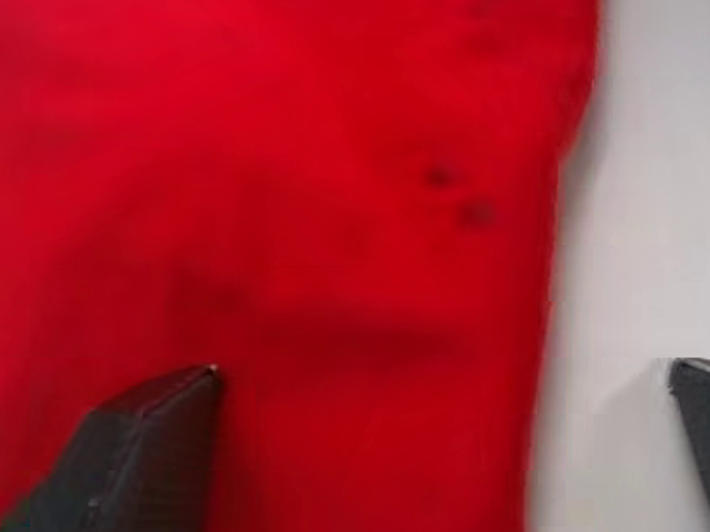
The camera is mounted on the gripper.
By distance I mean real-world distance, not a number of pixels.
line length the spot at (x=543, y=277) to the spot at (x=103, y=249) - 2.5 in
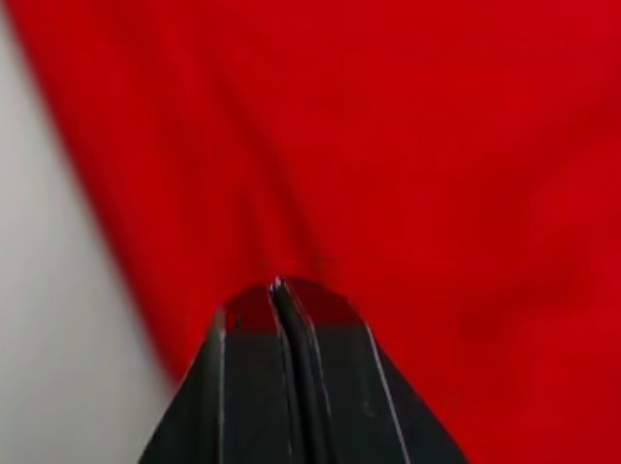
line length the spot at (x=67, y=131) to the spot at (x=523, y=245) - 4.8 in
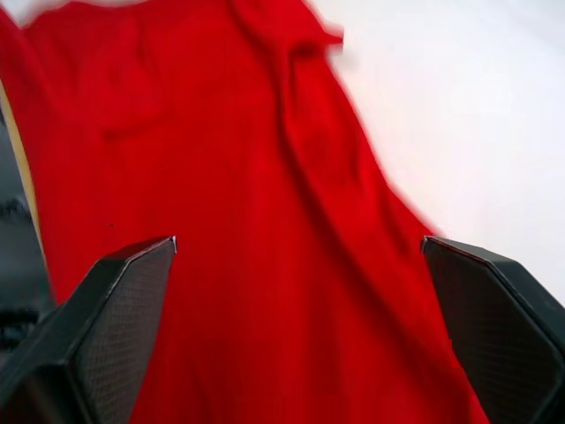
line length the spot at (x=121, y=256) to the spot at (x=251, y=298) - 3.8 in
